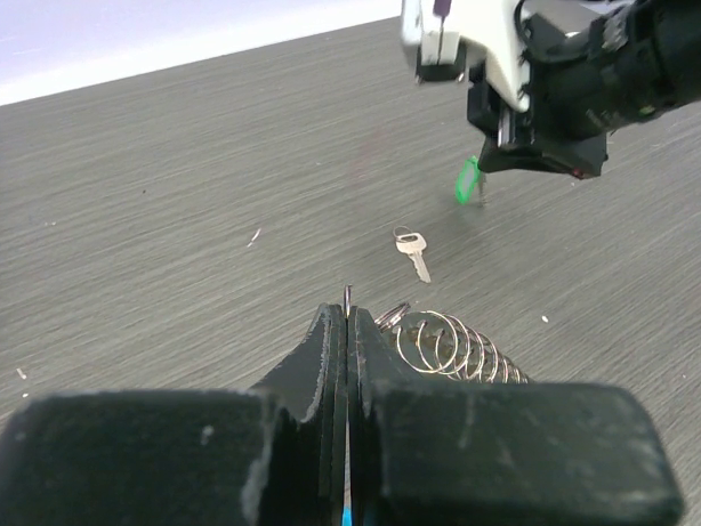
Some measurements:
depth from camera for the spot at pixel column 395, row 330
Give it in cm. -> ~32 cm
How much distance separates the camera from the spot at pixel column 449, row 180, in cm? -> ~43 cm
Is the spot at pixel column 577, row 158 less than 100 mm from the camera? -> No
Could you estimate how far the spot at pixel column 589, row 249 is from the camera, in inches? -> ~15 in
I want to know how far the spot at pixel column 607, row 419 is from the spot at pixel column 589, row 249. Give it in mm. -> ~392 mm
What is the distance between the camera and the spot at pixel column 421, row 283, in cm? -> ~35 cm
